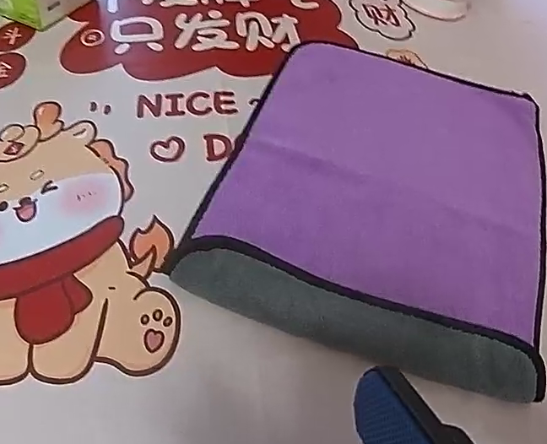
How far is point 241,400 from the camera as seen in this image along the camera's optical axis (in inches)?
12.70

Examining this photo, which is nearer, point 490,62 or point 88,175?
point 88,175

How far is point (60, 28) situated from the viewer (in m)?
0.532

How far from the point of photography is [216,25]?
0.554 metres

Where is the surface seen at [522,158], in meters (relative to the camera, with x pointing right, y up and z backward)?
(0.256, 0.061, -0.481)

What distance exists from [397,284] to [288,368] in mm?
105

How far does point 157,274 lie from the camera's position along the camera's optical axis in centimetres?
36.7

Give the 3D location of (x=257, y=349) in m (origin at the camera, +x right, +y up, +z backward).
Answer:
(-0.009, -0.085, -0.344)

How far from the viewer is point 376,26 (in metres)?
0.592

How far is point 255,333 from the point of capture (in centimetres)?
35.2

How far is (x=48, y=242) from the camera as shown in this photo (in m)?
0.369

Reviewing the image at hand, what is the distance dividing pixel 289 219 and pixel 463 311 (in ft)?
0.504

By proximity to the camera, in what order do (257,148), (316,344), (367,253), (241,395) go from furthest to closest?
(257,148) → (367,253) → (316,344) → (241,395)

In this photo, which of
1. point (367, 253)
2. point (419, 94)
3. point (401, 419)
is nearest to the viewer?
point (401, 419)

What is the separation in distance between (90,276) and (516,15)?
68.5 centimetres

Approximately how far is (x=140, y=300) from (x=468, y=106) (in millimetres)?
382

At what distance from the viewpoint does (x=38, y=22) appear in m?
0.515

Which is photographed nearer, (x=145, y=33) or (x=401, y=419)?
(x=401, y=419)

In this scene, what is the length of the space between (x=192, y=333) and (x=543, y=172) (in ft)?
1.236

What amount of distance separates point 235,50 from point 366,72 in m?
0.140

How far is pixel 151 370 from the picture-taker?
32.6cm

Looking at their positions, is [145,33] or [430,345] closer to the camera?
[430,345]

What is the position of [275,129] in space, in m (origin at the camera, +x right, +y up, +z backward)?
(0.003, 0.081, -0.460)
